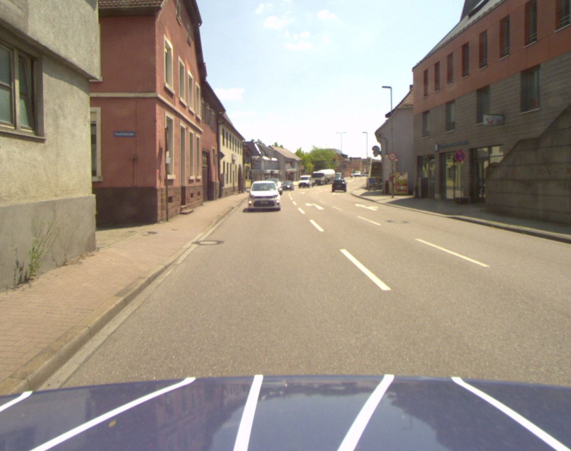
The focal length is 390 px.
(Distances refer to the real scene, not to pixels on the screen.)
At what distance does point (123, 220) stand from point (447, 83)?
20.3 metres

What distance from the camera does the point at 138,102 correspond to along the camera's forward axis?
11338mm

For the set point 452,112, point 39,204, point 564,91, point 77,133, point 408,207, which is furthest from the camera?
point 452,112

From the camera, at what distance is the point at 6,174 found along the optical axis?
4.60 metres

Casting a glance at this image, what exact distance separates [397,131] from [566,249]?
90.9 feet

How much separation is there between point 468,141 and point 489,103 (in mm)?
2338

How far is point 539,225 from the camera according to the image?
1303cm

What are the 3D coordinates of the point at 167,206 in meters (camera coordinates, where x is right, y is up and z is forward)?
(-3.97, 0.65, 12.50)

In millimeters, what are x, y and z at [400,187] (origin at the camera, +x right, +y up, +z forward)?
(9437, 3362, 32910)

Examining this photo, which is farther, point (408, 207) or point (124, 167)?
point (408, 207)

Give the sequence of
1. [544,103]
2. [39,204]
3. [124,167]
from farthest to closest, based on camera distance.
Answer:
[544,103] → [124,167] → [39,204]

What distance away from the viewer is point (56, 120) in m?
5.74

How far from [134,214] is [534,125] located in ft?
52.1

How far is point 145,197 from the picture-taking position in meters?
11.7

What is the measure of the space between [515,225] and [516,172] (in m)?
2.39

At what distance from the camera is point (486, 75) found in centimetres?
1921

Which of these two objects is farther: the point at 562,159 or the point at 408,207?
the point at 408,207

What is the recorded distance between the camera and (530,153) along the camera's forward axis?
530 inches

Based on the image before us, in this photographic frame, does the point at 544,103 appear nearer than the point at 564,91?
No

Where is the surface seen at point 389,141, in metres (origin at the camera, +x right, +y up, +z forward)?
(9.44, 7.85, 35.59)

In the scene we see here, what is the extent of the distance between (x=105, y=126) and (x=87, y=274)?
6811mm

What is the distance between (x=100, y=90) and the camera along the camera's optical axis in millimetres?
11126

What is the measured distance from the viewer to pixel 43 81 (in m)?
5.37
